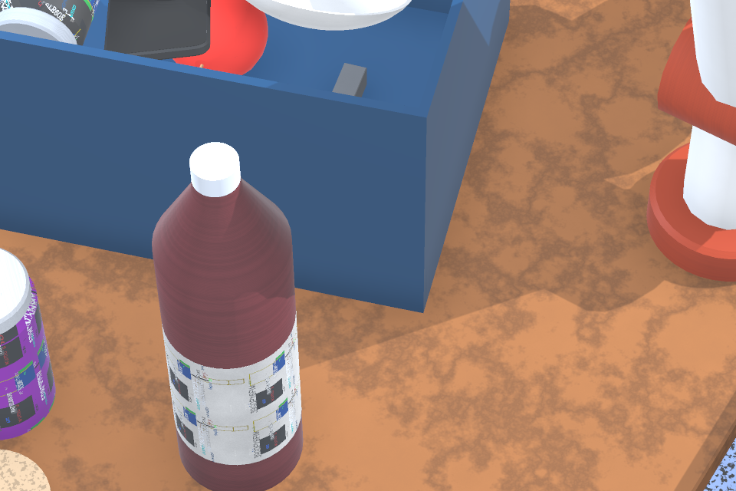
The estimated depth of pixel (724, 333) from the camera is 5.7 feet.
From where the picture was taken, pixel (210, 359) is about 5.0 feet away.
Out of pixel (274, 61) and pixel (251, 347), the one further from the camera is pixel (274, 61).
The camera sees the bottle at (229, 327) at a depth of 4.9 feet.
Along the camera's viewing axis, pixel (193, 380) is 5.1 feet out.
The estimated depth of pixel (570, 316) from the camera is 5.7 feet.
